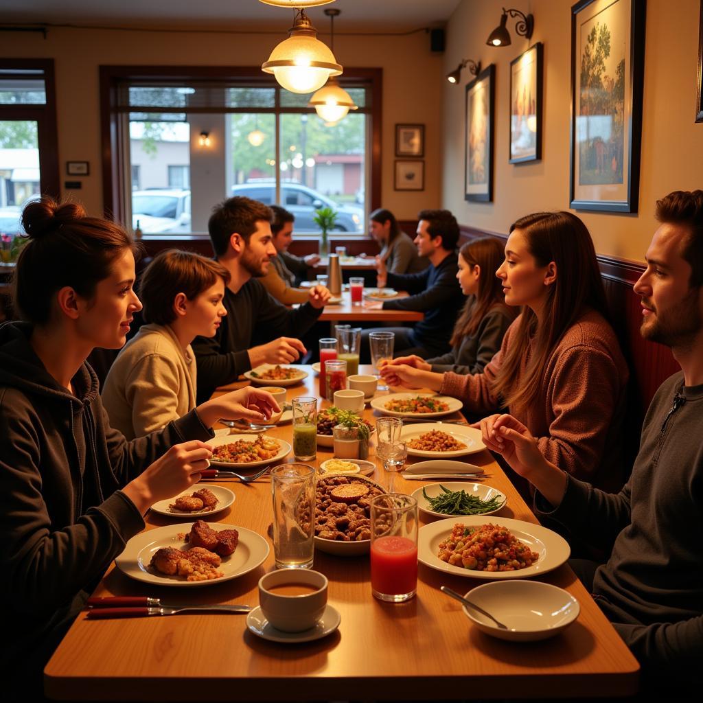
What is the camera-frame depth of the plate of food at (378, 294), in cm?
565.2
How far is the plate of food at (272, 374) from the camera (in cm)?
303.7
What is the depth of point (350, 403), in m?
2.445
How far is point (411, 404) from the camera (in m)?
2.617
